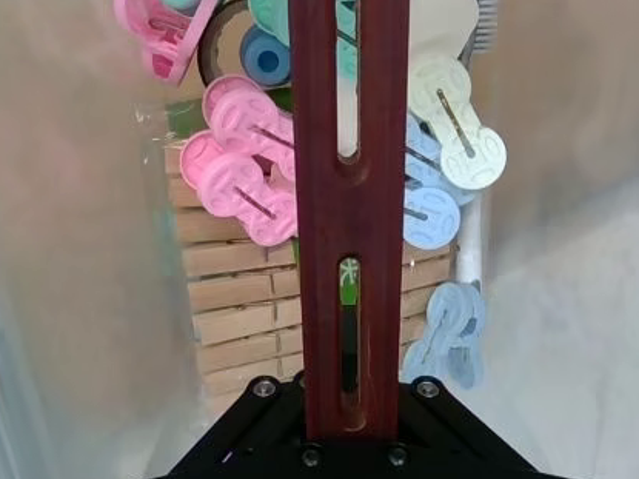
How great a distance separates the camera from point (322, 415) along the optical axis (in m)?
0.13

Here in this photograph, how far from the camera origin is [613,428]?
398mm

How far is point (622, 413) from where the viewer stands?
1.297ft

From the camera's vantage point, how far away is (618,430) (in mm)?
398

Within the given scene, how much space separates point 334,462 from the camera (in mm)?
121

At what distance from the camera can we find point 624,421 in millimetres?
397

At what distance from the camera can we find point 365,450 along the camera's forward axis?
124mm

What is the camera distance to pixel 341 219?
0.372 ft
